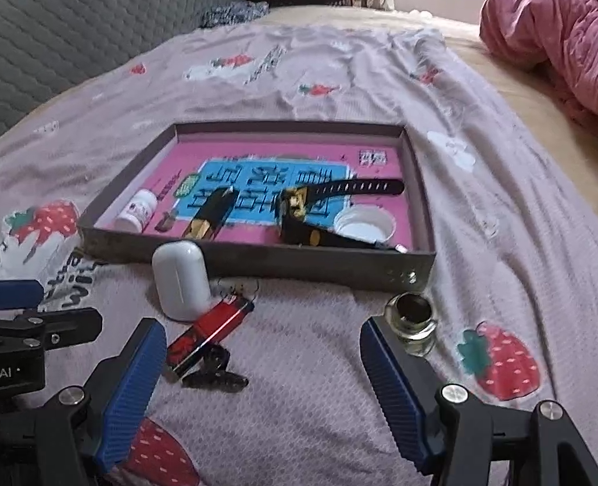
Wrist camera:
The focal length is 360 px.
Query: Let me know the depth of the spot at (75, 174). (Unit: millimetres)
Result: 400 millimetres.
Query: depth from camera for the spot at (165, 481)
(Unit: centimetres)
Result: 18.6 centimetres.
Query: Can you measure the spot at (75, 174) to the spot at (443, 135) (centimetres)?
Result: 51.0 centimetres.
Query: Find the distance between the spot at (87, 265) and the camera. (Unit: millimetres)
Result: 285 millimetres.
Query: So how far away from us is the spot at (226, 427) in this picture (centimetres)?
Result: 19.3 centimetres.
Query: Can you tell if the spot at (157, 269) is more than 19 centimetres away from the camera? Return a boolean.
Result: True
